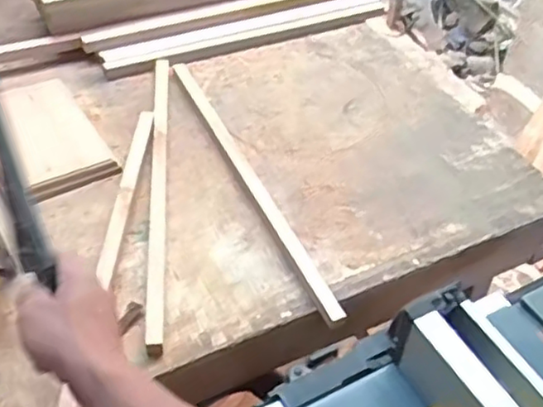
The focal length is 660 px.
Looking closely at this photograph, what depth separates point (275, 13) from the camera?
1162mm

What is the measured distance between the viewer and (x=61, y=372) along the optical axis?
46.7 cm

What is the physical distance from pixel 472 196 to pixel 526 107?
150.4 cm

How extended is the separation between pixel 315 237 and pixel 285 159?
0.152 metres

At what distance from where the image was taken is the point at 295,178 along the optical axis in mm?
868

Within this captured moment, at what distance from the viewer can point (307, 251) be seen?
76.1 centimetres

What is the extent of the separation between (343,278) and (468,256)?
0.172 m

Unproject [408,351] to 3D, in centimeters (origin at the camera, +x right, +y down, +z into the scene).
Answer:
(12.8, 13.8, 60.9)

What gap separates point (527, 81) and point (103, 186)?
1.839 metres

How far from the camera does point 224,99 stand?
3.219ft

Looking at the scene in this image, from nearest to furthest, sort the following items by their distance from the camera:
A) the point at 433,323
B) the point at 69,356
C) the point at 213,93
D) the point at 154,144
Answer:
the point at 69,356
the point at 433,323
the point at 154,144
the point at 213,93

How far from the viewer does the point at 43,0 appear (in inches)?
39.65

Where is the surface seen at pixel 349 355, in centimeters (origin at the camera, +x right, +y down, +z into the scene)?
(7.9, 15.3, 65.9)

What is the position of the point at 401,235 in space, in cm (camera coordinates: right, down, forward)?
(16.0, 3.9, 80.6)

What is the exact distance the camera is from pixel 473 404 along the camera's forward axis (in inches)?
21.24

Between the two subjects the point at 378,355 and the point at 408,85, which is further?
the point at 408,85

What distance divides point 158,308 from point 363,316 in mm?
228

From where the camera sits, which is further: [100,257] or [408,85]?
[408,85]

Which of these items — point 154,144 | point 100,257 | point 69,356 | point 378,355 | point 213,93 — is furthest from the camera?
point 213,93

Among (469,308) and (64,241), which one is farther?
(64,241)

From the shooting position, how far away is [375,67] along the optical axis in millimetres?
1076

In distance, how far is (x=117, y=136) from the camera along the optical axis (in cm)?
89.8

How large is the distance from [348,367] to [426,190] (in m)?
0.306
